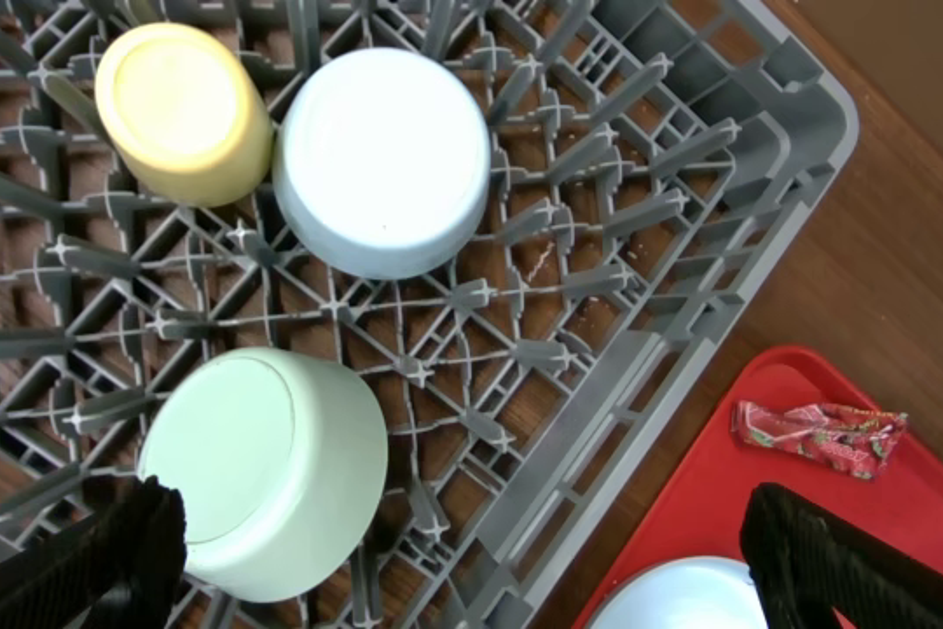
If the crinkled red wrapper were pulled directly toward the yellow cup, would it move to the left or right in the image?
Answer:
left
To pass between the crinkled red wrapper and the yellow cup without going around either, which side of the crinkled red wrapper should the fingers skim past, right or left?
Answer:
left
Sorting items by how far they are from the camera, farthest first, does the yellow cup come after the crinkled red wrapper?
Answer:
yes
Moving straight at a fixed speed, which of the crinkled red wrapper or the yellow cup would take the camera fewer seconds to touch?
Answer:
the yellow cup
